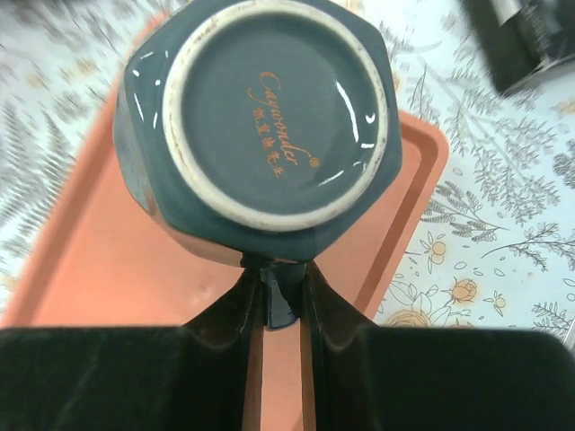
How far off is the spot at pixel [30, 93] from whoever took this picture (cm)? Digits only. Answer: 27.8
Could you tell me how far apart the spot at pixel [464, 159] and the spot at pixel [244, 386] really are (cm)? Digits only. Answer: 26.8
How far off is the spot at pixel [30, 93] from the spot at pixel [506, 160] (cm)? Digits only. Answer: 38.0
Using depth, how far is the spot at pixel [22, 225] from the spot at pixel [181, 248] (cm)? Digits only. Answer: 13.4
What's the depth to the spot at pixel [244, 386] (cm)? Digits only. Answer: 6.3
